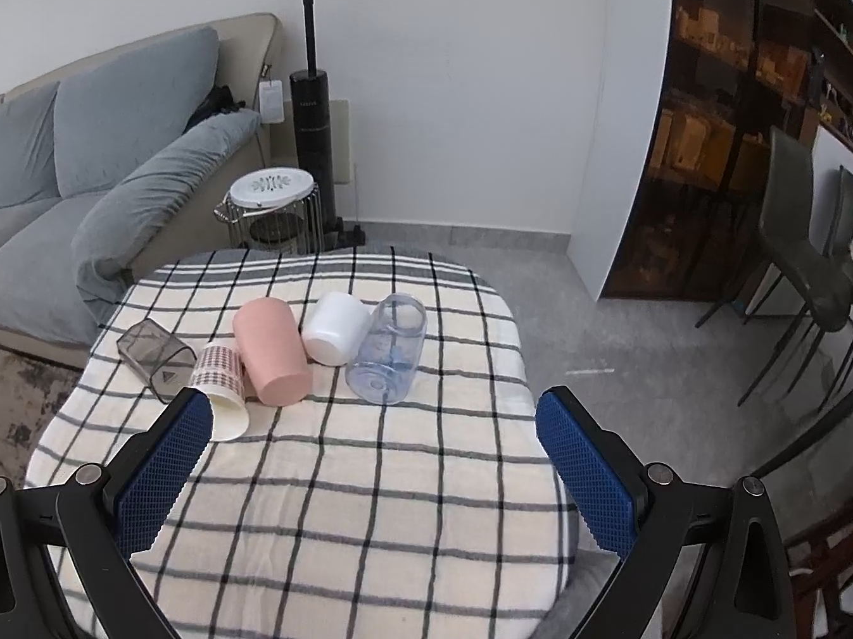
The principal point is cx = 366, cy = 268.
If the camera's axes are x right, y down, z forward, what are the coordinates of the black upright vacuum relative to the camera, in cm?
Answer:
(-17.5, -47.5, 101.2)
